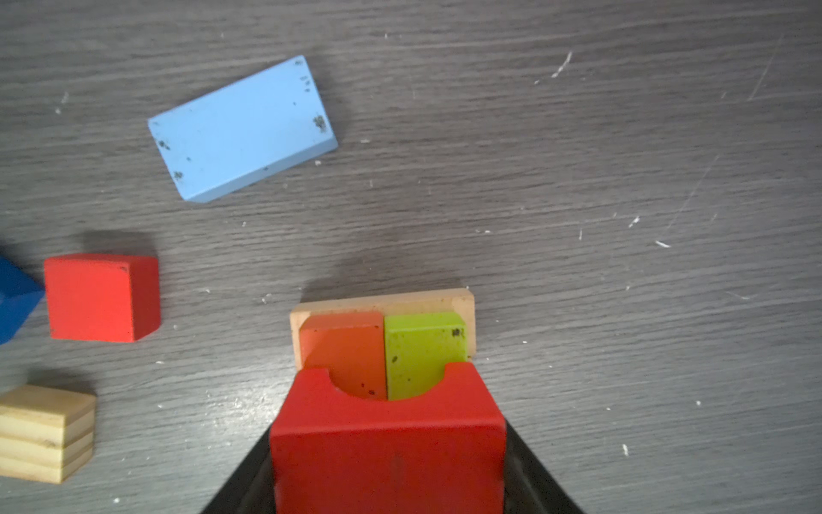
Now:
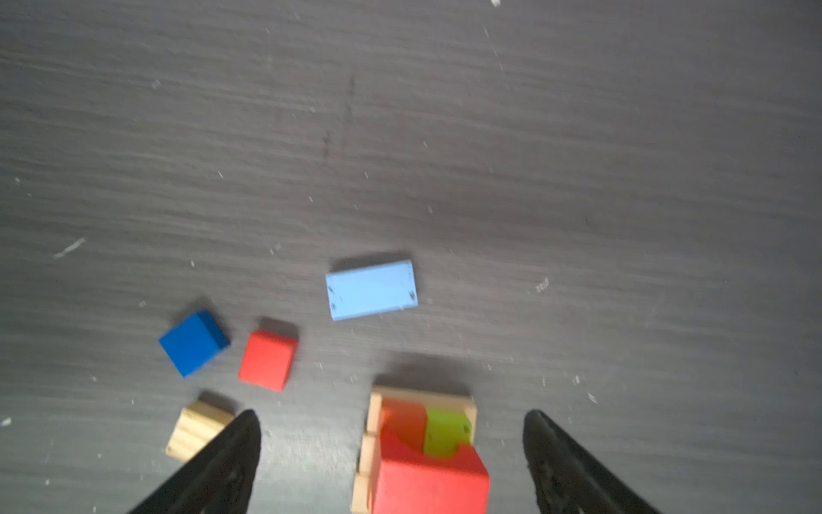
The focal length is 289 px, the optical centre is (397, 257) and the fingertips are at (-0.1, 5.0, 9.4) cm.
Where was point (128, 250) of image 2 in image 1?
out of view
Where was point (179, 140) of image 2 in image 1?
out of view
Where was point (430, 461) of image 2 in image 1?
[379, 409]
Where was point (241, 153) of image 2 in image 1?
out of view
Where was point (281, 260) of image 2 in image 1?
[81, 123]
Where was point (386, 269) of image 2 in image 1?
[258, 79]
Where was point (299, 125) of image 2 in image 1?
out of view
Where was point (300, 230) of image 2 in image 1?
[96, 57]
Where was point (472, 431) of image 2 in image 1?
[469, 335]
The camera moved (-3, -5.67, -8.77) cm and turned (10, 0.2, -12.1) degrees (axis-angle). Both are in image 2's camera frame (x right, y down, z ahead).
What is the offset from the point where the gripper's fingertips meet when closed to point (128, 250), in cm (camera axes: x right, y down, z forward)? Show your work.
In image 1: out of view, so can't triangulate
Estimated depth ≈ 20.7 cm
Right of the camera = (x - centre x) * depth / focal length = (128 - 397) * 20.7 / 289 = -19.3 cm
Down from the camera = (y - centre y) * depth / focal length = (250 - 257) * 20.7 / 289 = -0.5 cm
Offset = (right, down, depth) - fingertips = (-19.3, -0.5, 20.7) - (-0.1, 5.0, 9.4) = (-19.2, -5.5, 11.3) cm
Between the fingers? no
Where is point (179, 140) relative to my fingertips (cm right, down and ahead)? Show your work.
In image 1: out of view, so can't triangulate
Estimated depth ≈ 21.0 cm
Right of the camera ≈ -15.9 cm
Down from the camera ≈ -8.0 cm
Offset = (right, down, depth) - fingertips = (-15.9, -8.0, 21.0) - (-0.1, 5.0, 9.4) = (-15.8, -13.0, 11.6) cm
Between the fingers? no
